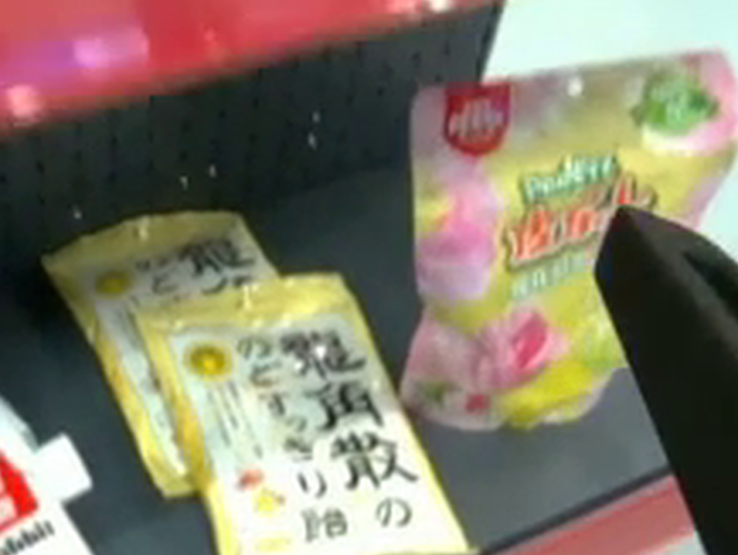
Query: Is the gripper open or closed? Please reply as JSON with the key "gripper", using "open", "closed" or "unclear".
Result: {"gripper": "unclear"}
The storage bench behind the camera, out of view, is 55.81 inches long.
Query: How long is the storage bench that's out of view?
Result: The storage bench is 55.81 inches long.
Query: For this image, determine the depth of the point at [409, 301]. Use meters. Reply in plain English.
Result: Measured from the camera, the point at [409, 301] is 0.718 m away.
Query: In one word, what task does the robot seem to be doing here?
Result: Picking
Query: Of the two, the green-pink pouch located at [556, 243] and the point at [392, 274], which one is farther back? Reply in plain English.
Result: Measured from the camera, the farther of the green-pink pouch located at [556, 243] and the point at [392, 274] is the point at [392, 274].
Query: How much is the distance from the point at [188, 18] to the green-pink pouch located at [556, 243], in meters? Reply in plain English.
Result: The segment joining the point at [188, 18] and the green-pink pouch located at [556, 243] has a length of 0.405 m.
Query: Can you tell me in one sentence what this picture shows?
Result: A dark gripper finger reaches in from the right beside a pink and yellow-green pouch, with two yellow and white packets with Japanese writing lying on a dark shelf with reddish edges.
